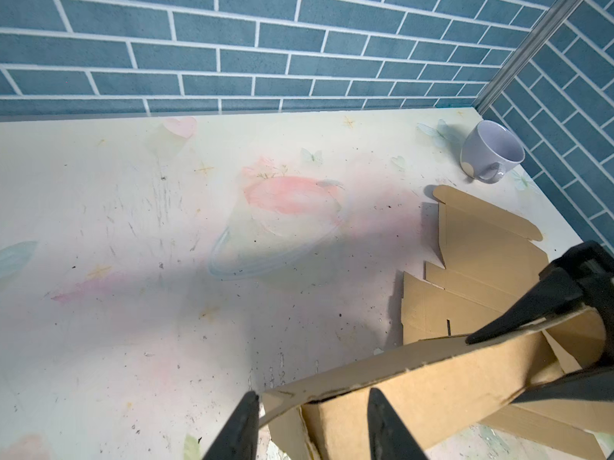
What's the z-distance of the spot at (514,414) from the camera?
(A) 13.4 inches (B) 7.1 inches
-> A
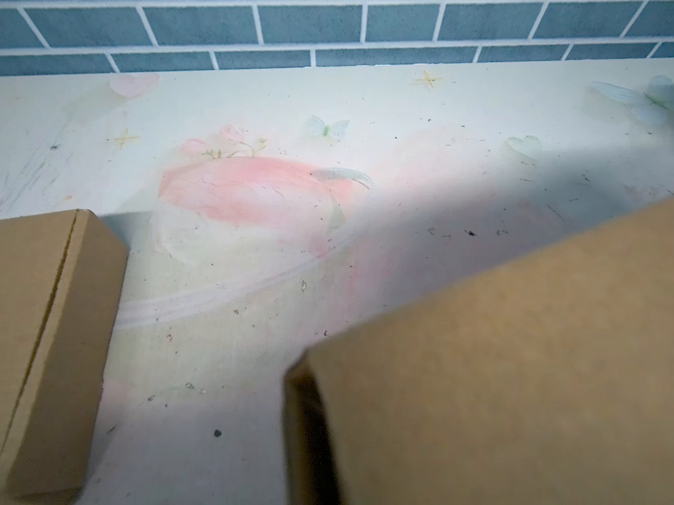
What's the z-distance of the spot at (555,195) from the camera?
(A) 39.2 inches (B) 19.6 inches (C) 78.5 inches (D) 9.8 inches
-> D
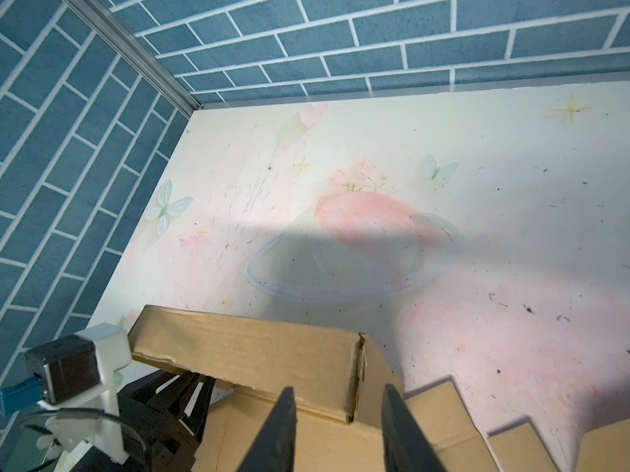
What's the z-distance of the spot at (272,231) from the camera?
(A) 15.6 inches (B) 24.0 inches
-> A
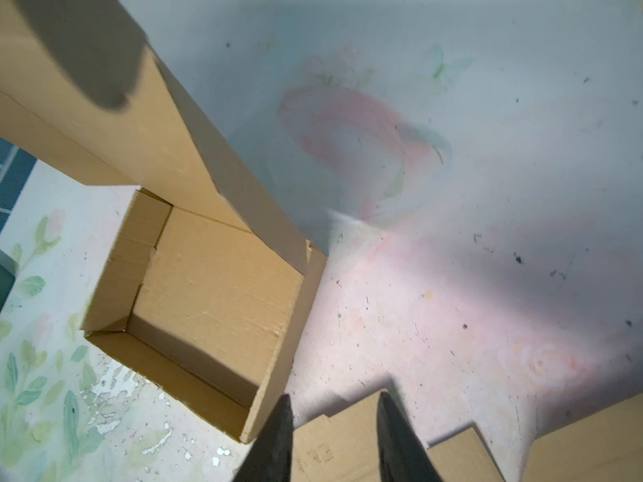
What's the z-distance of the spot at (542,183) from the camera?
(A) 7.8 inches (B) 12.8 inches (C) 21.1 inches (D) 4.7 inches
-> A
